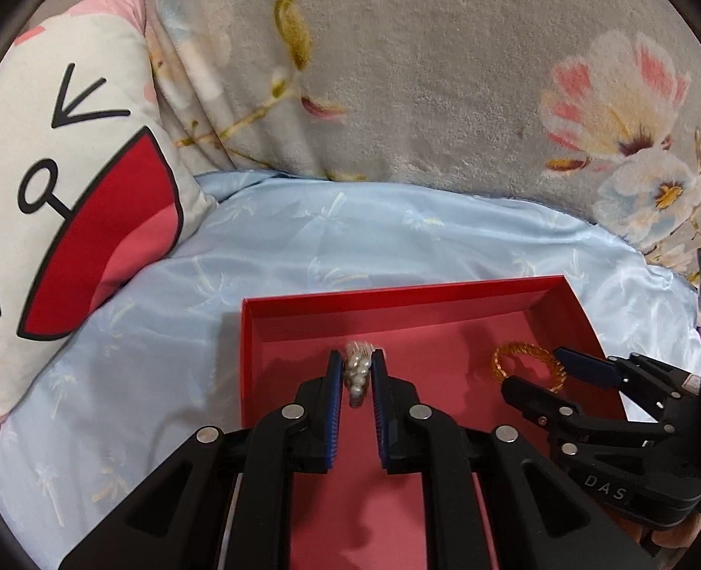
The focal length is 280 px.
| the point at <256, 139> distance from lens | 24.7 centimetres |
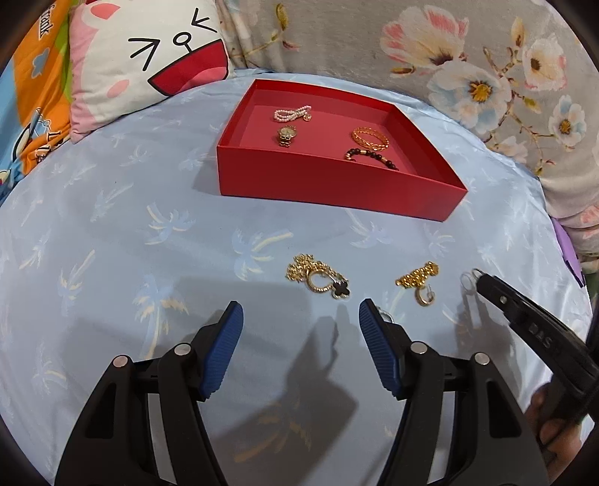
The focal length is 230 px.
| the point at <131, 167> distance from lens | 19.5 centimetres |
